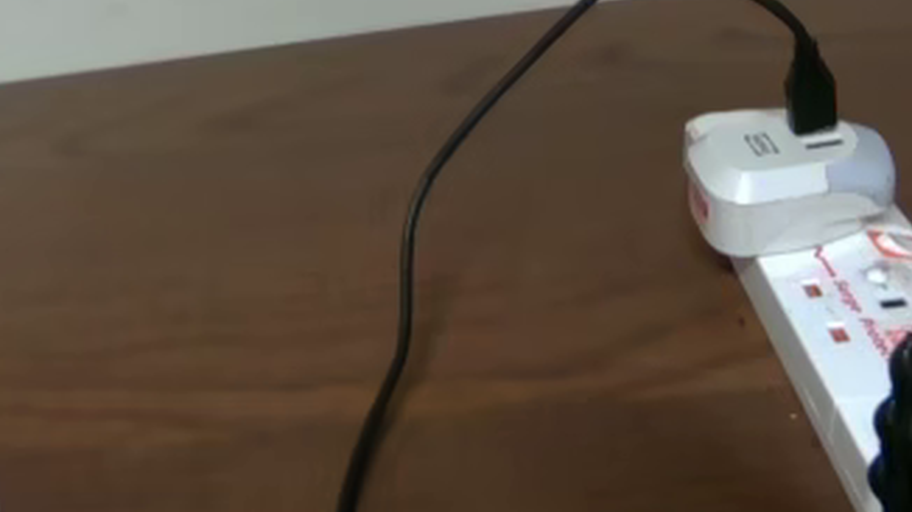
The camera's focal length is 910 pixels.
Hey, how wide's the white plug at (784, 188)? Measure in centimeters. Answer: 5.0 cm
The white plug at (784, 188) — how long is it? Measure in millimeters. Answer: 70 mm
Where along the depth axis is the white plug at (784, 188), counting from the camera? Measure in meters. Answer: 0.321 m
